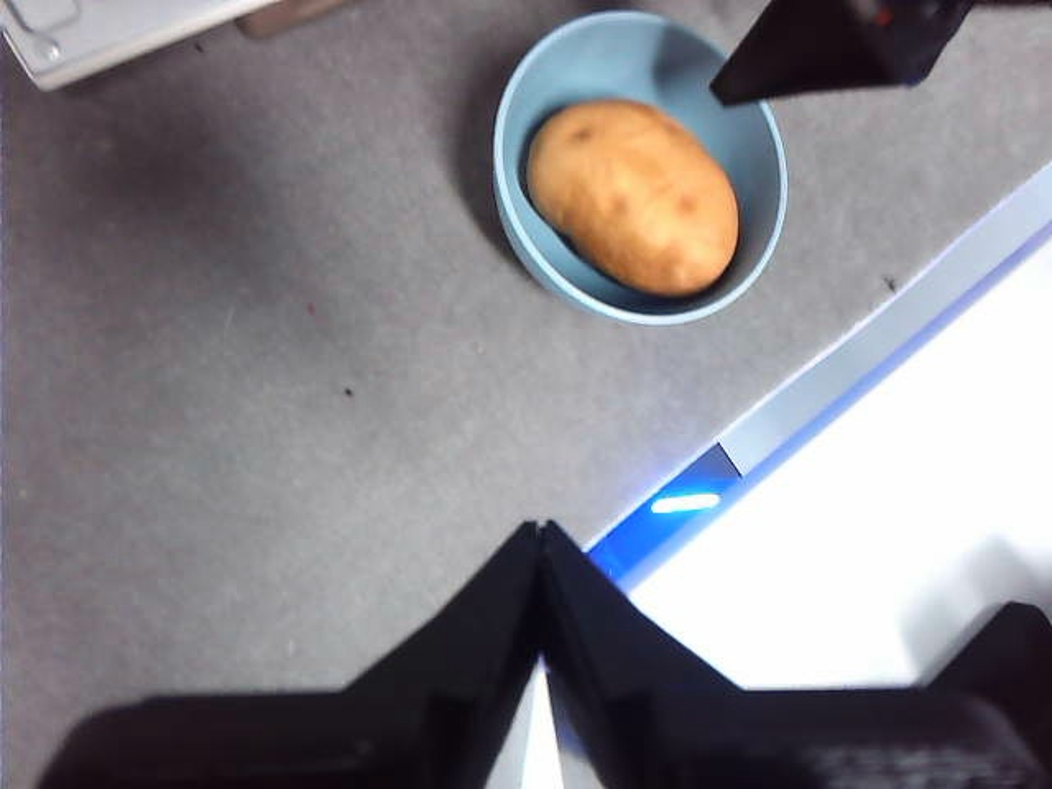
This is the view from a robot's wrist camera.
How about the potato, does it exceed 5 centimeters across?
A: No
B: Yes
=> B
Sanity check: how long is the potato really?
A: 4.4 centimeters
B: 9.2 centimeters
=> B
Can you estimate how far the potato seen at [618, 176] is from the bowl seen at [636, 56]?
A: 12.3 centimeters
B: 5.9 centimeters
C: 8.5 centimeters
=> B
